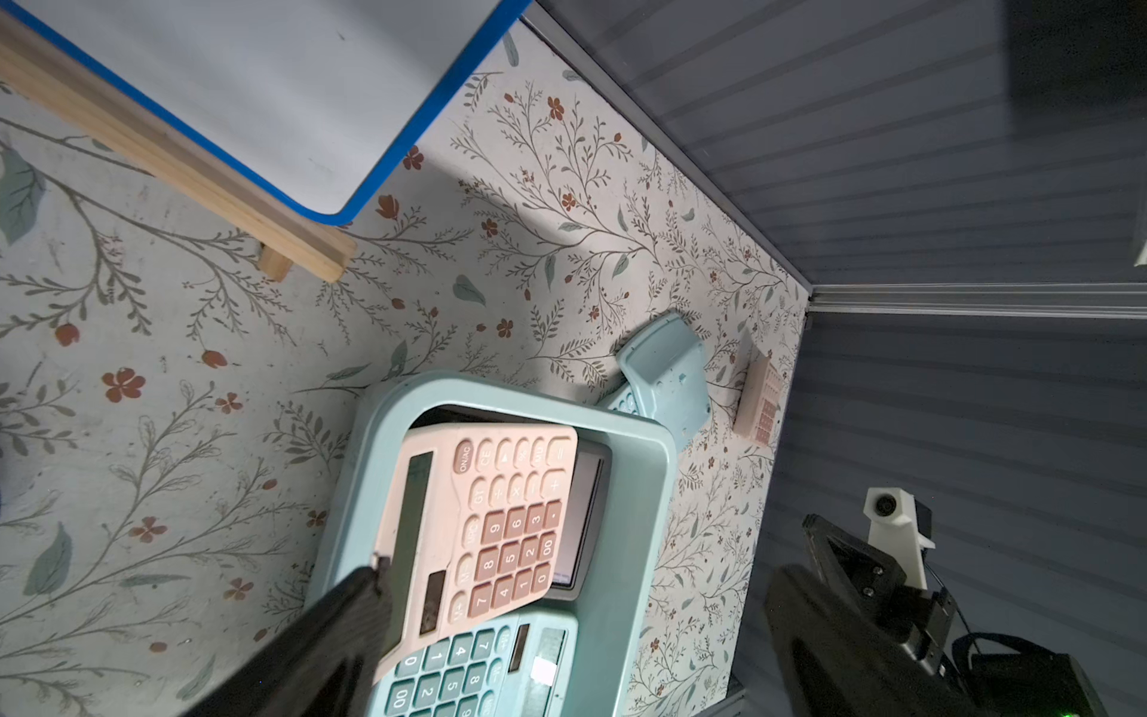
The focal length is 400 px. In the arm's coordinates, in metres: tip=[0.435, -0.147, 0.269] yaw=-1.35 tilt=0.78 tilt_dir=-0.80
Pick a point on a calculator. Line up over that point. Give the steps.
Calculator: pixel (468, 541)
Where the gripper would land: (405, 454)
Offset right in the picture ~ 0.038 m
Offset up in the picture ~ -0.060 m
Picture right, in the arm's axes = (cos(yaw), sin(yaw)) = (cos(-1.35), sin(-1.35)) = (0.219, -0.976)
Picture up, in the arm's axes = (-sin(yaw), cos(yaw)) = (0.976, 0.219)
Move = offset right * picture right + offset up * picture up = 0.038 * (0.219, -0.976) + (-0.060) * (0.976, 0.219) = (-0.050, -0.050) m
New position = tip + move = (0.435, -0.147) + (-0.050, -0.050) = (0.385, -0.197) m
Distance to move = sqrt((-0.050)**2 + (-0.050)**2) = 0.071 m
Already lined up (within 0.02 m)? 0.071 >= 0.02, so no
